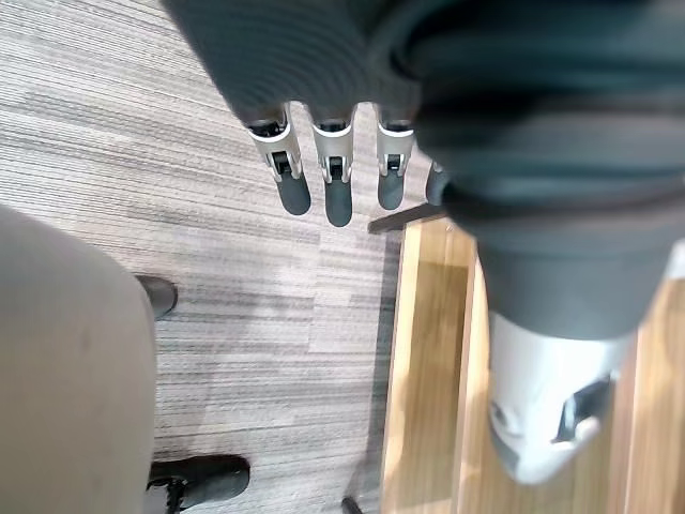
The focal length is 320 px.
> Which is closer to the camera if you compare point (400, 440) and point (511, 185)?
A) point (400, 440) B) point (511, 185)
B
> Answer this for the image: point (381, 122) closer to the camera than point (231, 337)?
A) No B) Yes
B
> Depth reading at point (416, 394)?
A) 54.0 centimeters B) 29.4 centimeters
A
